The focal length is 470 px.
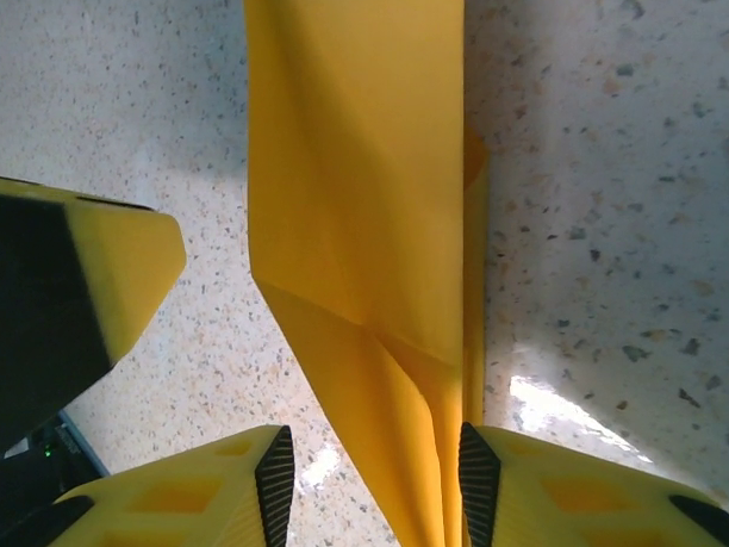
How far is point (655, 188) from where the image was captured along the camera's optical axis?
0.282 feet

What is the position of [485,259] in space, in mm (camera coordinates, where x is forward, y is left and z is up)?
(112, -29, 3)

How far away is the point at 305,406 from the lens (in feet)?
0.555

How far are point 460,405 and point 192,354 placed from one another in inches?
5.90

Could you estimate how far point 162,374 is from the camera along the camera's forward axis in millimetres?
250

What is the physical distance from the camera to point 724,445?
8.5cm

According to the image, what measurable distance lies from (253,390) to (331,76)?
125 millimetres

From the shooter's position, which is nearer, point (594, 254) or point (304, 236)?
point (594, 254)

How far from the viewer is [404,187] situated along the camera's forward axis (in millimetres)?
120

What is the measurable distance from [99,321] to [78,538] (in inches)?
2.08

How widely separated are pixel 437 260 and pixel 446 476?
0.186 feet

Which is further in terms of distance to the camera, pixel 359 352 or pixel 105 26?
pixel 105 26

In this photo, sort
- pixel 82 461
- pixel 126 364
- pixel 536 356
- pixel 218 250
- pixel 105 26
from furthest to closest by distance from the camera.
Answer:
pixel 82 461
pixel 126 364
pixel 105 26
pixel 218 250
pixel 536 356

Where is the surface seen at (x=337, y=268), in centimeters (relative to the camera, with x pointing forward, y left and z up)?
(14.2, 0.8, 0.1)

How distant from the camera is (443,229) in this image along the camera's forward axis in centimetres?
11.3

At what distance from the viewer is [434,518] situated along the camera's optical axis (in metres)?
0.126

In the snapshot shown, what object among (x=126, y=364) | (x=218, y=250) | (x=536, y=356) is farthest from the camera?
(x=126, y=364)

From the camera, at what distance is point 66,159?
0.985 feet

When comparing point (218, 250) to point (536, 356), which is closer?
point (536, 356)

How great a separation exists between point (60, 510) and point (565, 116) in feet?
0.354

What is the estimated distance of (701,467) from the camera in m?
0.088

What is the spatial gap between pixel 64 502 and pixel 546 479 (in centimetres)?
6.7

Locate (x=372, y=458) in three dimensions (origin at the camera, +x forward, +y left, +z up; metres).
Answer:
(0.138, -0.002, -0.055)
